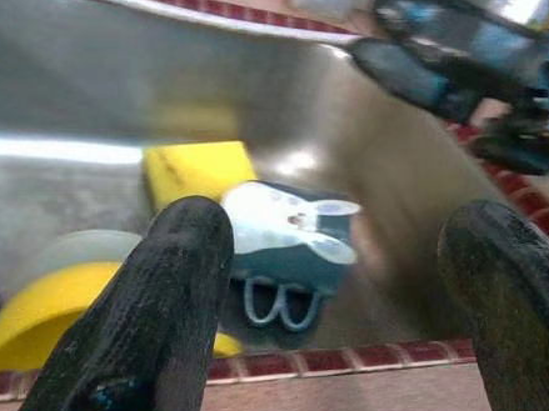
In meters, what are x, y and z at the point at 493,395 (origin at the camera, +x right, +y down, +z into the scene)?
(0.035, 0.031, 0.081)

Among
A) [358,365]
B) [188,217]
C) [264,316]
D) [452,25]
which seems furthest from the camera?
[264,316]

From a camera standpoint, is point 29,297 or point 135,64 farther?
point 135,64

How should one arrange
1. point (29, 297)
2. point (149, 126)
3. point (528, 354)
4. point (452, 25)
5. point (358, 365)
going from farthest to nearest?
point (149, 126)
point (29, 297)
point (452, 25)
point (358, 365)
point (528, 354)

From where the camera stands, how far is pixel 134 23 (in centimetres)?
38.3

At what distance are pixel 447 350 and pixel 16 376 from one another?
0.14m

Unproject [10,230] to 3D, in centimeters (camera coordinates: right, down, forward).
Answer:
(-19.1, 1.8, 37.5)

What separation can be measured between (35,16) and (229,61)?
0.15 metres

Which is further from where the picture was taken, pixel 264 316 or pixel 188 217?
pixel 264 316

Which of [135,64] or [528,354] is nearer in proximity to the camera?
[528,354]

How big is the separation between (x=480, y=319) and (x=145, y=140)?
1.310 feet

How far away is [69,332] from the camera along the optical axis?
66 mm

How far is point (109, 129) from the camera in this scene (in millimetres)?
433

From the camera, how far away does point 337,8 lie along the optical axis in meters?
0.44

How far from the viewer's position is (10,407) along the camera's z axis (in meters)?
0.13

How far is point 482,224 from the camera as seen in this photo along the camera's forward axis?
0.297ft

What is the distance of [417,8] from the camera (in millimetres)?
188

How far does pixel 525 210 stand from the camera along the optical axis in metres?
0.30

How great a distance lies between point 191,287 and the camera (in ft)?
0.25

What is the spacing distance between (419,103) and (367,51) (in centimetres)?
3.3

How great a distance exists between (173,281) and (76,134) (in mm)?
391

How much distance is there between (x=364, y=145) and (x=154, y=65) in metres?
0.19

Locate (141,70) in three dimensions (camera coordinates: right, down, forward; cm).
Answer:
(-10.7, -11.0, 40.9)
